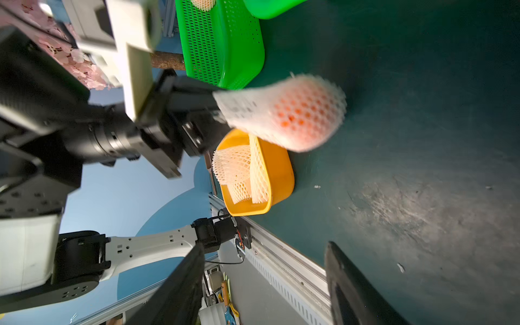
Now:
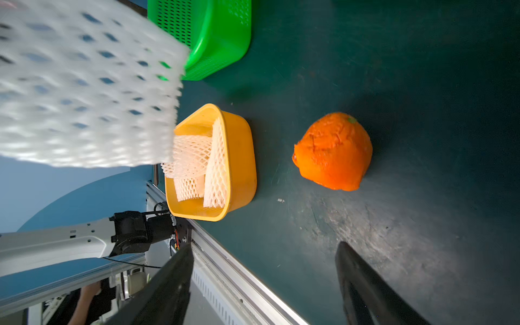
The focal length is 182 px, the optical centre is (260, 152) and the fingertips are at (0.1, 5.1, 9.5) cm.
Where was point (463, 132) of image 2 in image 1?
[471, 85]
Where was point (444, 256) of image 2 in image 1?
[479, 209]
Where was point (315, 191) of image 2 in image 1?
[345, 172]
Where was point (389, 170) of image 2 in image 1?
[407, 138]
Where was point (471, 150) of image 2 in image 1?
[482, 100]
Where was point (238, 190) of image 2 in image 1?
[277, 183]
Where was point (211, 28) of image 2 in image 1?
[230, 56]
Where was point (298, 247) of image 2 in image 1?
[341, 226]
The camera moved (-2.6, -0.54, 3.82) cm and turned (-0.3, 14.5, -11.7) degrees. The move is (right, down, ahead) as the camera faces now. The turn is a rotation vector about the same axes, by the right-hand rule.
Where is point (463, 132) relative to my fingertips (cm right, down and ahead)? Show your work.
Same point in image 1: (471, 85)
Lens distortion: small
Without the rotation = (471, 85) rotated by (0.3, -14.5, 11.7) degrees = (393, 129)
Shift in x = 393 - 463 = -70 px
Pixels from centre = 393 - 260 = 133 px
Depth = (focal length * move right - pixels from centre * move ahead) / shift = (182 * (-2.6) - 133 * 3.82) / (-70) = (-473.2 - 508.06) / (-70) = -981.26 / (-70) = 14.0 cm
Right of the camera = (x - centre x) * depth / focal length = (463 - 260) * 14.0 / 182 = 15.6 cm
Down from the camera = (y - centre y) * depth / focal length = (132 - 152) * 14.0 / 182 = -1.5 cm
Offset = (right, down, depth) - fingertips = (15.6, -1.5, 14.0) - (0.1, 5.1, 9.5) = (15.5, -6.6, 4.5) cm
Between the fingers? no
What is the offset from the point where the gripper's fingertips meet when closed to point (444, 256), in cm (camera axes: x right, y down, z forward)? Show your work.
Same point in image 1: (479, 209)
Lens distortion: small
Without the rotation = (479, 209) rotated by (0.3, -14.5, 11.7) degrees = (380, 227)
Shift in x = 380 - 444 = -64 px
Pixels from centre = 380 - 260 = 120 px
Depth = (focal length * move right - pixels from centre * move ahead) / shift = (182 * (-2.6) - 120 * 3.82) / (-64) = (-473.2 - 458.4) / (-64) = -931.6 / (-64) = 14.6 cm
Right of the camera ~ 14.8 cm
Down from the camera ~ 7.9 cm
Offset = (right, down, depth) - fingertips = (14.8, 7.9, 14.6) - (0.1, 5.1, 9.5) = (14.7, 2.8, 5.1) cm
Between the fingers? no
